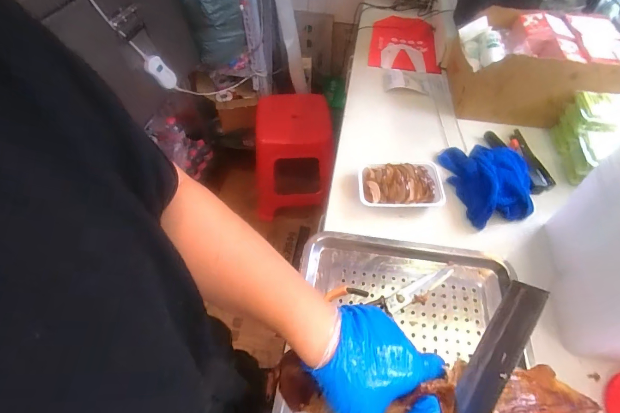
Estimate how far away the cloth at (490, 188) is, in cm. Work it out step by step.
Edges: (446, 181), (531, 181)
Actual size ≈ 17.2 cm
Size in pixels = 531 − 446 = 85 px
Focal length ≈ 340 px
Depth = focal length × actual size / size in pixels = 340 × 17.2 / 85 = 68.8 cm
